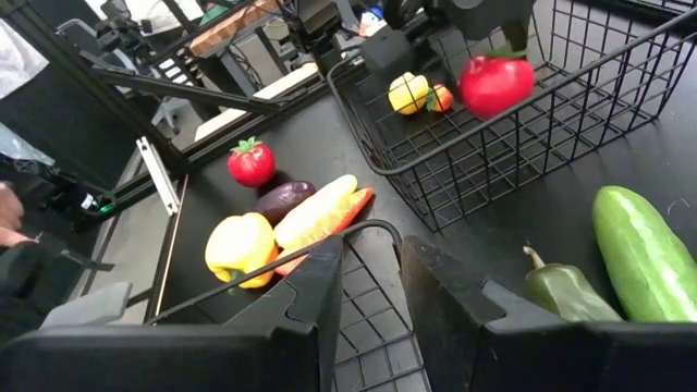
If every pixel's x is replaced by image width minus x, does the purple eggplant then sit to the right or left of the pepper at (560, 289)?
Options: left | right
right
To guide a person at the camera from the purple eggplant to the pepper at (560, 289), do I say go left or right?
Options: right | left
right
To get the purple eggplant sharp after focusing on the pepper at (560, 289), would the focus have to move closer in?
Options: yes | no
no
